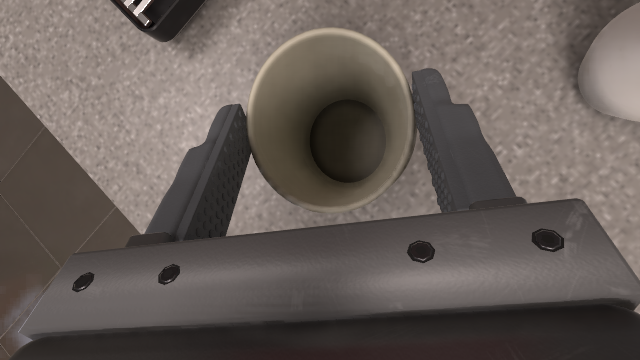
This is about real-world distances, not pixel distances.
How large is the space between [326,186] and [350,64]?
6.9cm

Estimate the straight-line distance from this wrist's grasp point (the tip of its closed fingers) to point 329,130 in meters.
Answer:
0.084

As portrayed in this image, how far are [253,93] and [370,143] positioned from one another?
102 millimetres

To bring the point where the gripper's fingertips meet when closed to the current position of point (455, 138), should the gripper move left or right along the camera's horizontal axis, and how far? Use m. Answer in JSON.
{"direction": "right", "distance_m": 0.037}

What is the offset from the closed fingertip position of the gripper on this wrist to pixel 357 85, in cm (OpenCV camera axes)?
(1.9, -2.3, 5.0)

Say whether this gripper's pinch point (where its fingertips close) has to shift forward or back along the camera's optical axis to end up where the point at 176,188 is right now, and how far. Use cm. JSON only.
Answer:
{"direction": "back", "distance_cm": 3.7}

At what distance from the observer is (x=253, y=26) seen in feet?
0.972

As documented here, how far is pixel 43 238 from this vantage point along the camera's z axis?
141.2 centimetres

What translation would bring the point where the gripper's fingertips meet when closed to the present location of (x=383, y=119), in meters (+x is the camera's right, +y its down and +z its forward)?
(0.037, -0.007, 0.067)

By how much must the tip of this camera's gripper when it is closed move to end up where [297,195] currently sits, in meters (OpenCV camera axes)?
(-0.013, 0.038, 0.003)

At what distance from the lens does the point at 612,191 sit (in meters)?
0.251

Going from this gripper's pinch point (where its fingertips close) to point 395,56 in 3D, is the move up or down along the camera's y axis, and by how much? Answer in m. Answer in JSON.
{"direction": "up", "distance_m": 0.067}

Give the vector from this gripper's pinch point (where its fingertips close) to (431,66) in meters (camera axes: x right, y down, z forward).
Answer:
(0.084, -0.057, 0.120)

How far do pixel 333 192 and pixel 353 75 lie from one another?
0.064m

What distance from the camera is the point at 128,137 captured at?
0.318 m

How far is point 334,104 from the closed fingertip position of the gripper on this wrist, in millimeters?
86

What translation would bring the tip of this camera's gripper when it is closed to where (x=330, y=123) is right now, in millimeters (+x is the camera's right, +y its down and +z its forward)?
(4, -7, 84)

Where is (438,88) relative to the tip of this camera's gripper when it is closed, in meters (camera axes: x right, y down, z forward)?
(0.039, -0.001, -0.028)

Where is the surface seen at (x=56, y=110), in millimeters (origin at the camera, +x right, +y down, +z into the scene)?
(-251, -66, 331)

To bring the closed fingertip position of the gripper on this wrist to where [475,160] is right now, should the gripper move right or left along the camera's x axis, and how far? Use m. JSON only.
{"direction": "right", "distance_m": 0.039}
